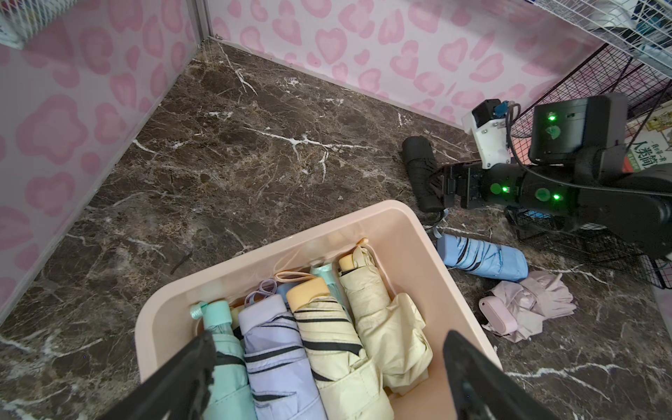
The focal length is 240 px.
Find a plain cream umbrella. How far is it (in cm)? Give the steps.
Position in the image: (346, 373)
Edge pixels: (310, 363), (362, 345)
Span in pixels = sqrt((362 - 310)**2 + (363 - 345)**2) = 55 px
Physical span ~ 5.7 cm
Depth = focal length * physical span / span in pixels = 240 * 5.7 / 55 = 24.9 cm
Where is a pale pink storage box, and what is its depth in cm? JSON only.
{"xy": [411, 267], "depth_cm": 30.1}
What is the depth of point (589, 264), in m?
0.509
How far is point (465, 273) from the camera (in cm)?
43.3
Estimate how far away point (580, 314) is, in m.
0.451
